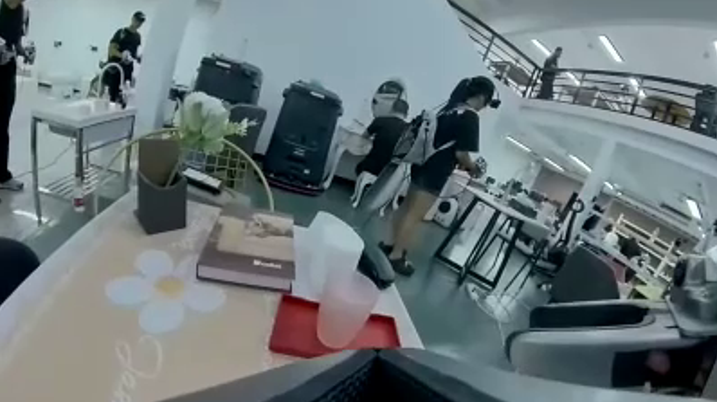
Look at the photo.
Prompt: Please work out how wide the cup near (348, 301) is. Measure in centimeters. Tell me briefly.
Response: The width of the cup near (348, 301) is 6.7 centimeters.

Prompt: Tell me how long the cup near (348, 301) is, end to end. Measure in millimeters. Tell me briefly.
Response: The length of the cup near (348, 301) is about 109 millimeters.

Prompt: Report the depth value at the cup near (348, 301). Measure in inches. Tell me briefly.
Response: The estimated depth of the cup near (348, 301) from the camera is 13.9 inches.

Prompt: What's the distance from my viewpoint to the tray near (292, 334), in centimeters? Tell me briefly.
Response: Measured from the camera, the tray near (292, 334) is 36.0 centimeters away.

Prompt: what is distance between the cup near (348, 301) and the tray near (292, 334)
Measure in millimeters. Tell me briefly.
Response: A string stretched from the cup near (348, 301) to the tray near (292, 334) would measure 97 millimeters.

